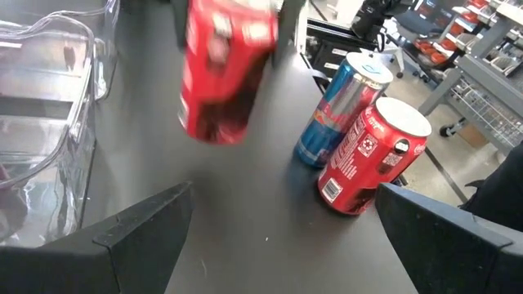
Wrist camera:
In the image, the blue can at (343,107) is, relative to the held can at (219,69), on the right.
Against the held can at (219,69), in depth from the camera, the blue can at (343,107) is farther.
